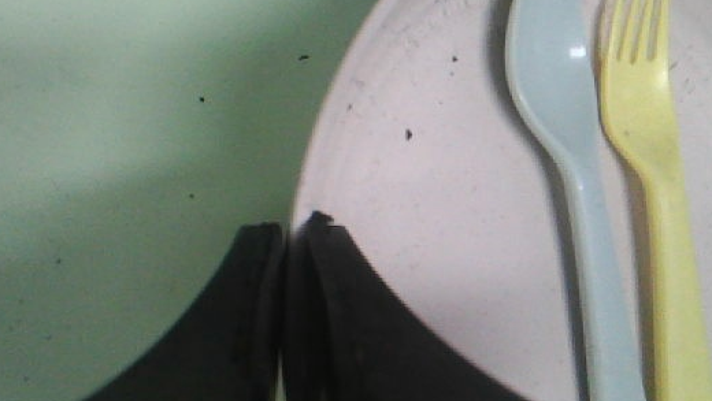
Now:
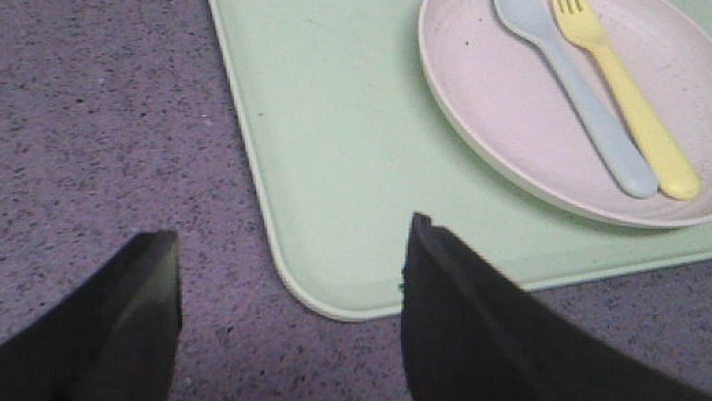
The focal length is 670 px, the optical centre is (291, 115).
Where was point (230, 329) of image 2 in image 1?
out of view
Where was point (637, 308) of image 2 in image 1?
out of view
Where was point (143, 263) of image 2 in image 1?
on the gripper
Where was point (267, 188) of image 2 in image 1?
out of view
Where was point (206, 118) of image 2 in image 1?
out of view
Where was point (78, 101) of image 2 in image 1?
out of view
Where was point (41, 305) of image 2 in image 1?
out of view
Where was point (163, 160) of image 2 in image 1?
out of view
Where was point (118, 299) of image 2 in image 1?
on the gripper
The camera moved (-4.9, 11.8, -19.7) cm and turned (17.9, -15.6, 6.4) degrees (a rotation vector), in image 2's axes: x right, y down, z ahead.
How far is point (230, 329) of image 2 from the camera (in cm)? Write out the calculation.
Match in image 1: out of view, so can't triangulate
Estimated depth ≈ 28.0 cm
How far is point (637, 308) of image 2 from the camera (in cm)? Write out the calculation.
Match in image 1: out of view, so can't triangulate
Estimated depth ≈ 32.4 cm
